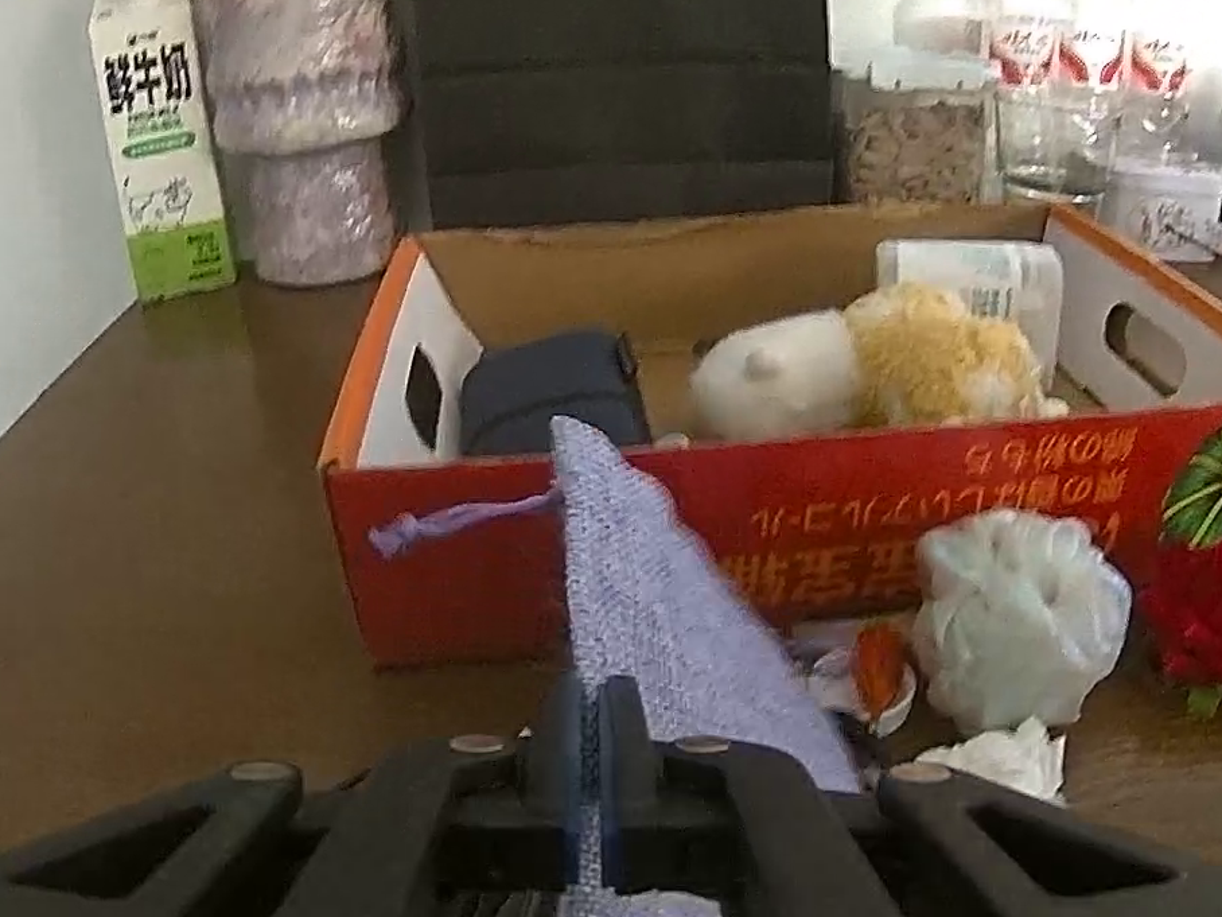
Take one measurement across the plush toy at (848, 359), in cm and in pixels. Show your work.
Actual span ≈ 12.9 cm
Edge pixels: (693, 372), (1029, 345)
Span in pixels = √((1029 − 693)² + (372 − 345)²) = 337 px
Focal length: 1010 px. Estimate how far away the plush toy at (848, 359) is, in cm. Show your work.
Depth = focal length × actual span / span in pixels = 1010 × 12.9 / 337 = 38.7 cm
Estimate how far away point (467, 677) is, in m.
0.298
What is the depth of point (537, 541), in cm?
28.0
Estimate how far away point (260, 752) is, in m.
0.275
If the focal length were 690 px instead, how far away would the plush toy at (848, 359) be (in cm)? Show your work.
Depth = focal length × actual span / span in pixels = 690 × 12.9 / 337 = 26.4 cm
